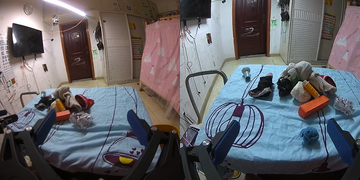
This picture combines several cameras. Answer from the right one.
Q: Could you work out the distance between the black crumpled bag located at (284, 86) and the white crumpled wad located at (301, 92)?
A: 5.1 cm.
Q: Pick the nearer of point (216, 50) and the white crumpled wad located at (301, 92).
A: The white crumpled wad located at (301, 92).
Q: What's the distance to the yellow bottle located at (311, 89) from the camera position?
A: 25.9 cm.
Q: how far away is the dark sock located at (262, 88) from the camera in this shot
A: 28.2 cm.
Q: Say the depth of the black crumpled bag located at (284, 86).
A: 28.7 cm.
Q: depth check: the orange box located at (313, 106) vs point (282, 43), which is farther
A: Point (282, 43).
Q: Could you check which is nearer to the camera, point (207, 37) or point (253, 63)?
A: Point (207, 37).
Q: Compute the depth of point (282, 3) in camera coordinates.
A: 151.3 cm.
